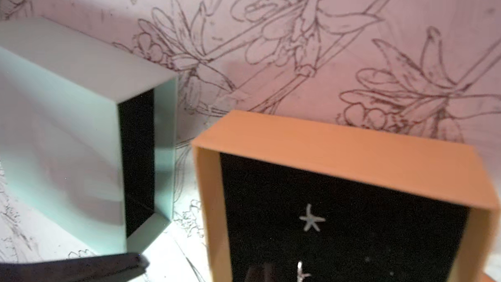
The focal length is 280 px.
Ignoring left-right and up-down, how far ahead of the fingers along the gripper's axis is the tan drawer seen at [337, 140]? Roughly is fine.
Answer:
0.02 meters
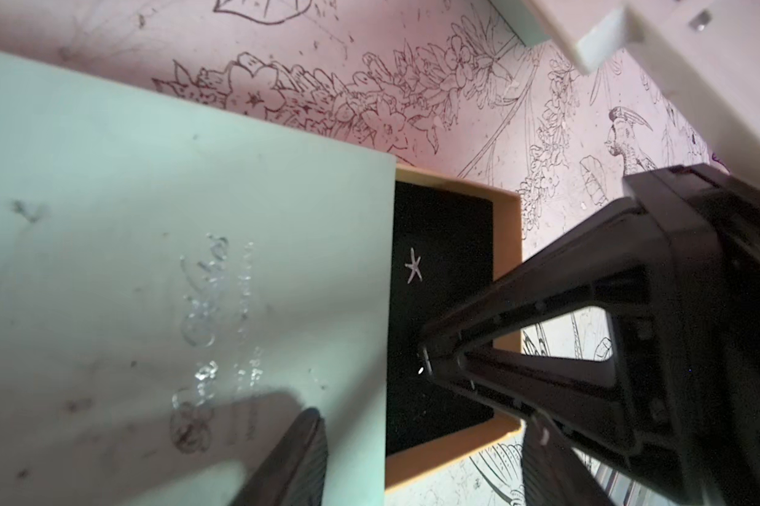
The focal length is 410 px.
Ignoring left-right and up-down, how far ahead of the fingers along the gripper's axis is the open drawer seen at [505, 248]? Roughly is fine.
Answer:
0.08 meters
